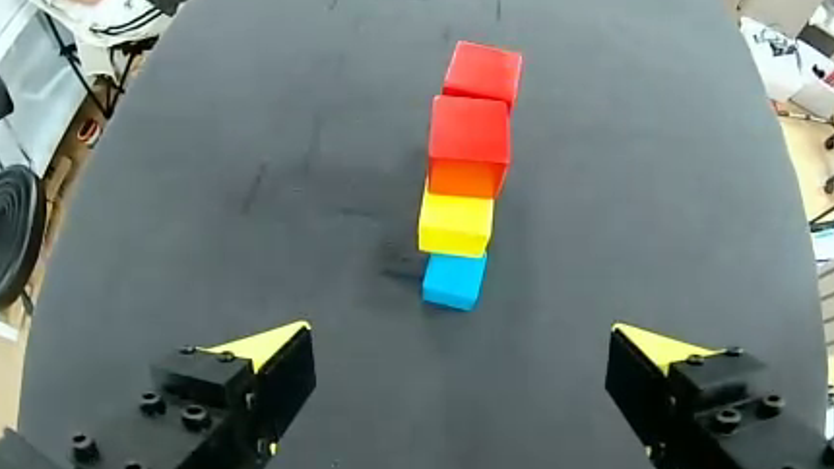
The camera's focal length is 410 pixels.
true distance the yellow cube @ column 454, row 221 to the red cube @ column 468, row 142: 1.4 in.
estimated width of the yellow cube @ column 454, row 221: 1.2 in.
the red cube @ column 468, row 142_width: 1.3 in.
